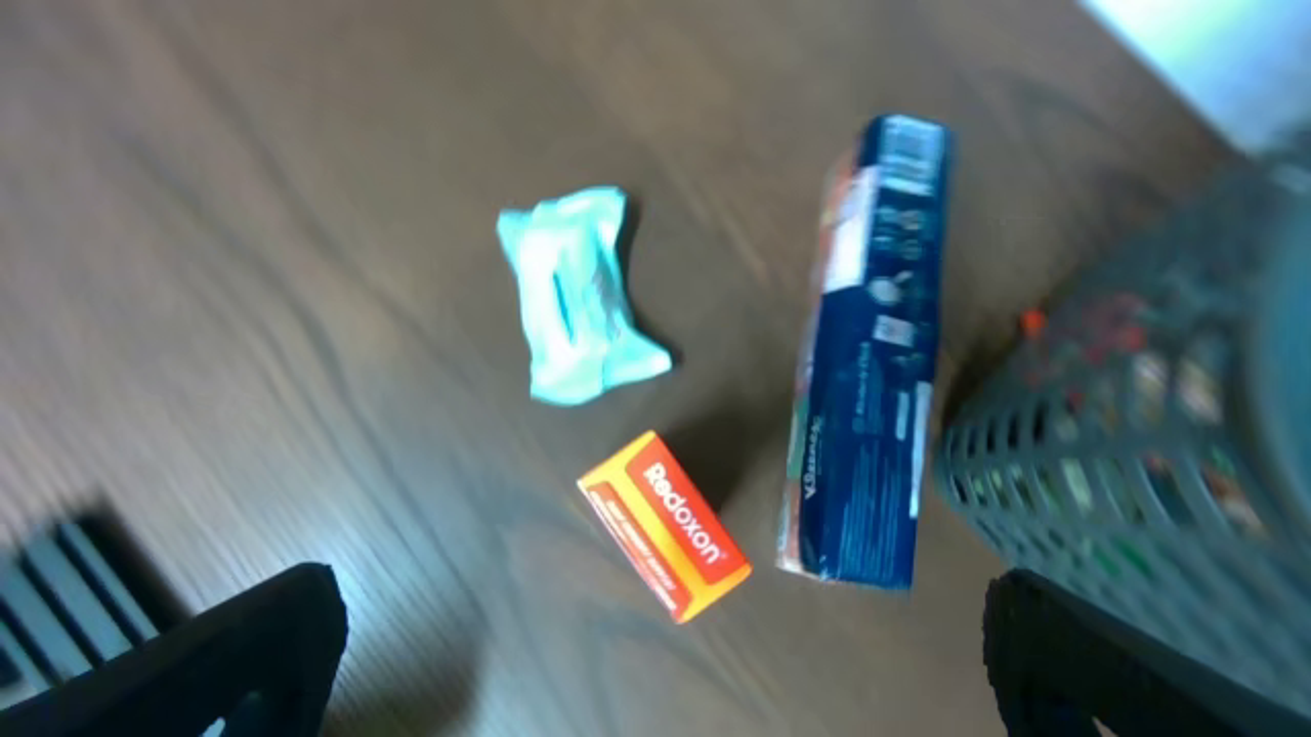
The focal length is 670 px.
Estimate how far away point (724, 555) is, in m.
0.259
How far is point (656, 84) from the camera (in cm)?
45.6
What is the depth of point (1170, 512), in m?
0.216
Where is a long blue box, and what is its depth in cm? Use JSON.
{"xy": [871, 359], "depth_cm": 35.9}
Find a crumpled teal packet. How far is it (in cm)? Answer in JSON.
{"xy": [580, 297], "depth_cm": 38.1}
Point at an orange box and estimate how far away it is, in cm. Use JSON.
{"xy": [666, 527], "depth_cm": 25.9}
